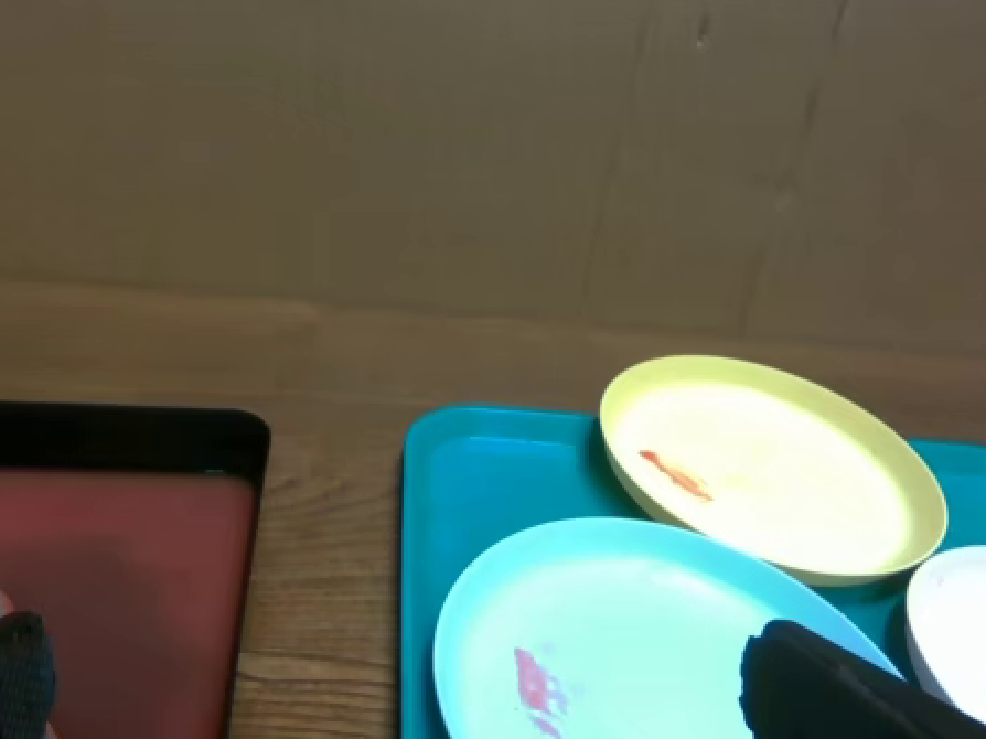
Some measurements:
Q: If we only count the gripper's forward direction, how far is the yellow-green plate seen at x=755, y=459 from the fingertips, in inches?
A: approximately 11.8 inches
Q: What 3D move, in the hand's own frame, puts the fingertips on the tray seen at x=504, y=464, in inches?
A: 2.3 inches right / 5.8 inches down / 11.4 inches forward
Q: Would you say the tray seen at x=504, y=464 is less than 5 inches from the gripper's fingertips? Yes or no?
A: no
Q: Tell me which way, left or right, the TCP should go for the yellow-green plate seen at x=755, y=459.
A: right
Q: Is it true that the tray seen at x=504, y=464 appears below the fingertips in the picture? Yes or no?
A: no
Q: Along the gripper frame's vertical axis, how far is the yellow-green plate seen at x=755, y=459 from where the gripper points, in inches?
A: 5.9 inches down
